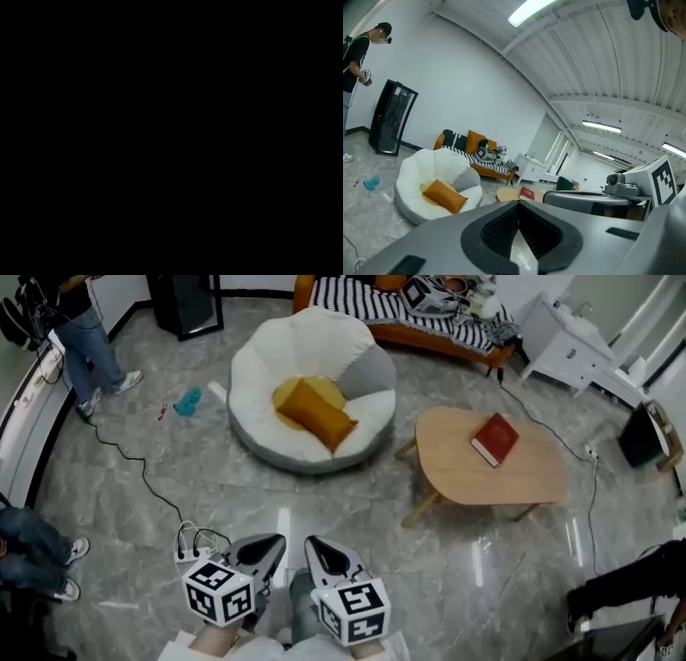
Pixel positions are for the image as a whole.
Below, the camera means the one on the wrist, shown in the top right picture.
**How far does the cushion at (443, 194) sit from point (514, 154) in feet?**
7.7 feet

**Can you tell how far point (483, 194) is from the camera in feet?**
4.7 feet

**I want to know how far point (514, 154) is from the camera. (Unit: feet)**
9.7 feet

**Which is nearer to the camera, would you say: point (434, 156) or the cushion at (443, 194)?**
the cushion at (443, 194)

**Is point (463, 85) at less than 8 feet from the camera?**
yep

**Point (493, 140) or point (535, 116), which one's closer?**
point (493, 140)

